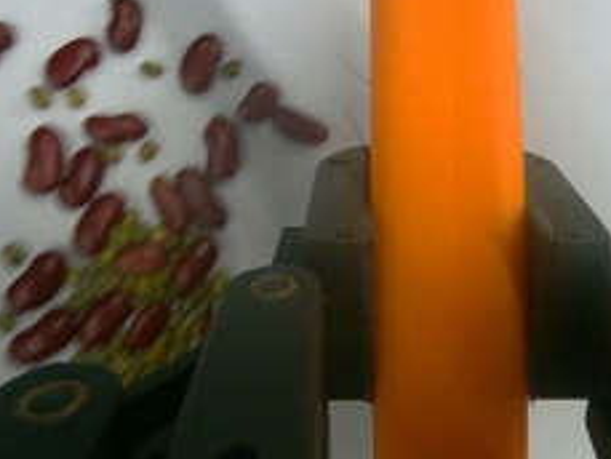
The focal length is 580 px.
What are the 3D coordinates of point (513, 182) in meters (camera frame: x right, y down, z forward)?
(0.026, -0.006, 0.068)

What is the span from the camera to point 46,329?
147 millimetres

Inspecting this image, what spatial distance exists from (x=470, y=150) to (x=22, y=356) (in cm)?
12.2

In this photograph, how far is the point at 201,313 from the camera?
0.16 meters

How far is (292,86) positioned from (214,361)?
0.397 ft

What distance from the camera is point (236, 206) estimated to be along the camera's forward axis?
0.16 metres

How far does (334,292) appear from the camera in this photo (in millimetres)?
69

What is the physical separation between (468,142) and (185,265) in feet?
0.34

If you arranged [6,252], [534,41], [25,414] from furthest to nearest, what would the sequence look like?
[534,41]
[6,252]
[25,414]

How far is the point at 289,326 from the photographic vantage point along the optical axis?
0.203ft

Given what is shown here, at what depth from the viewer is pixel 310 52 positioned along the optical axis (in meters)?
0.17

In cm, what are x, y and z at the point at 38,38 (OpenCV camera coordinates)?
(-6.6, -4.8, 15.3)

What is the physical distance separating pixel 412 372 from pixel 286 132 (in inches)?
4.19

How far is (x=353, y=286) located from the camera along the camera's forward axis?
2.68 inches

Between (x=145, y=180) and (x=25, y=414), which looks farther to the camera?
(x=145, y=180)

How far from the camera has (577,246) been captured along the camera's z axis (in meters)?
0.06

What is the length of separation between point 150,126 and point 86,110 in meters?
0.01

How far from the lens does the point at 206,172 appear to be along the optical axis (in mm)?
160

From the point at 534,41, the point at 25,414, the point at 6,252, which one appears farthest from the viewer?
the point at 534,41

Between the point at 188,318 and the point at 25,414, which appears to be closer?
the point at 25,414

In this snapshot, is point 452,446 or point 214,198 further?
point 214,198

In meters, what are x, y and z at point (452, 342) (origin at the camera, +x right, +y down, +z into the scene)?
(0.018, 0.014, 0.068)

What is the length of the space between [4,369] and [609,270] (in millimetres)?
135
